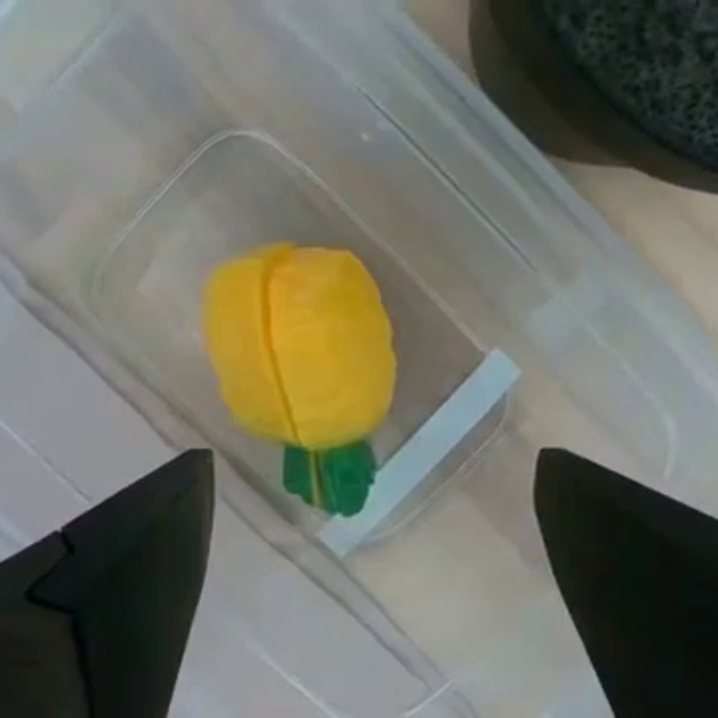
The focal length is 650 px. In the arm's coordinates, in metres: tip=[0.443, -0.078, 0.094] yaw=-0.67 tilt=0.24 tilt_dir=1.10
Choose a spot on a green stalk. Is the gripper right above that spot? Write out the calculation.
Green stalk: at (330, 477)
Where the gripper would land: (376, 408)
Gap right in the picture: about -0.012 m
Gap up in the picture: about -0.022 m
Picture right, in the arm's axes = (cos(yaw), sin(yaw)) = (cos(-0.67), sin(-0.67)) = (0.784, -0.621)
Picture up, in the arm's axes = (-sin(yaw), cos(yaw)) = (0.621, 0.784)
Move = gap right * picture right + gap up * picture up = -0.012 * (0.784, -0.621) + (-0.022) * (0.621, 0.784) = (-0.023, -0.010) m
Goal = tip + move = (0.443, -0.078) + (-0.023, -0.010) = (0.420, -0.088) m
Distance to move = sqrt((-0.023)^2 + (-0.010)^2) = 0.025 m
Lined up (within 0.02 m)? 0.025 >= 0.02, so no
